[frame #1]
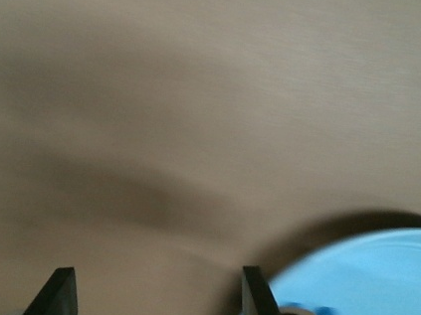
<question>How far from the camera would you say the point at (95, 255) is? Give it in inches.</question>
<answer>Somewhere near 8.7 inches.</answer>
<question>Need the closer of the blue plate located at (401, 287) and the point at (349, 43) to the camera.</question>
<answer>The point at (349, 43) sits closer.</answer>
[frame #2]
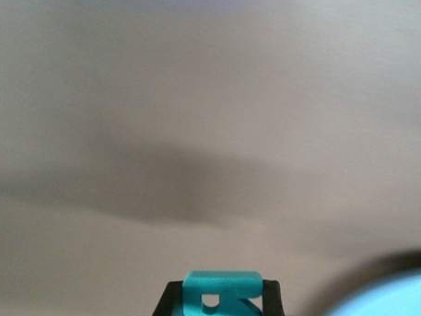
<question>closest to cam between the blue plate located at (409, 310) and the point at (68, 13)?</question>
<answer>It looks like the point at (68, 13) is nearer.</answer>
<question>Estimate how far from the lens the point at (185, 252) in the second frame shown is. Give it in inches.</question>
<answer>Close to 9.7 inches.</answer>
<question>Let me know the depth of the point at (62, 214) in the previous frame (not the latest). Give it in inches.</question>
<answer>8.5 inches, roughly.</answer>
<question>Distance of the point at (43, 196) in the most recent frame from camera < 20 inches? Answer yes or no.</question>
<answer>Yes</answer>
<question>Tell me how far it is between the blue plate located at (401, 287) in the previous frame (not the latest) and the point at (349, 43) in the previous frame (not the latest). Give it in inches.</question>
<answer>Close to 5.6 inches.</answer>
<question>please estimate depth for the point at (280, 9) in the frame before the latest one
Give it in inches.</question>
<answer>Depth: 7.6 inches.</answer>
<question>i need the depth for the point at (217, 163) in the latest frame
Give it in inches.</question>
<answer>Close to 8.6 inches.</answer>
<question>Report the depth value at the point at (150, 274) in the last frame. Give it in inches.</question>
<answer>The camera is 10.1 inches from the point at (150, 274) in the last frame.</answer>
